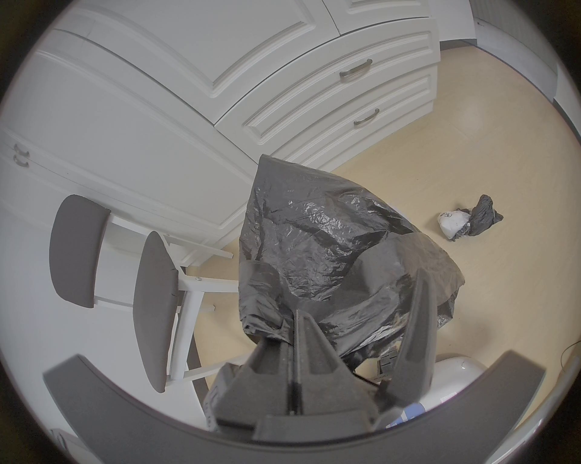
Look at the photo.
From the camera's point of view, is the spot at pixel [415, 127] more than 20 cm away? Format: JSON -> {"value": true}
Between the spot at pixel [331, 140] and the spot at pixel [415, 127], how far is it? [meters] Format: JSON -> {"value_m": 0.420}
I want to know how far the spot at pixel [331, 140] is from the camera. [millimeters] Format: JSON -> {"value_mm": 491}
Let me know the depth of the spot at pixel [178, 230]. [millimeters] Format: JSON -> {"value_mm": 600}
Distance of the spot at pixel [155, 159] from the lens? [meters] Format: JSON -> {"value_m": 0.328}
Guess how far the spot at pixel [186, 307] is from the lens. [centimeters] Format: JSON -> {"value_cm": 28.6}
